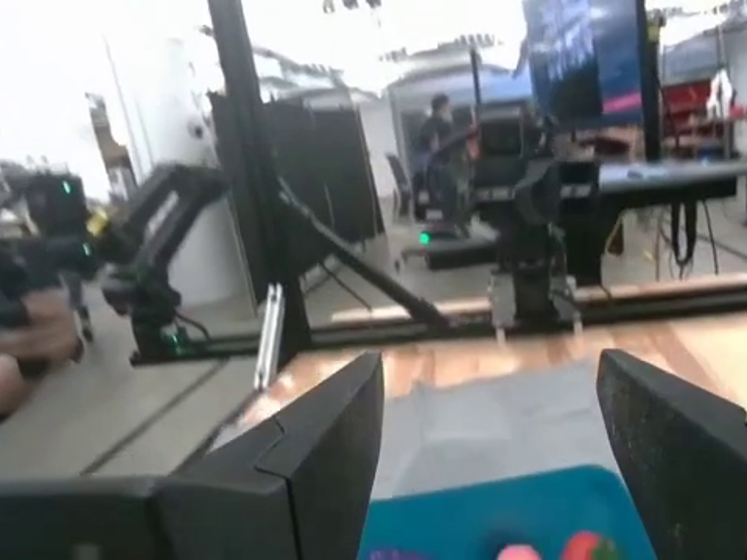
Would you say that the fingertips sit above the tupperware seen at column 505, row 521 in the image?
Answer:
Yes.
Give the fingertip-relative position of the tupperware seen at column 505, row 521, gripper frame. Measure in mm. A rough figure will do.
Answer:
Right by 28 mm / down by 195 mm / forward by 146 mm.
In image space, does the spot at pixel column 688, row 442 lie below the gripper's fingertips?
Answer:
Yes.
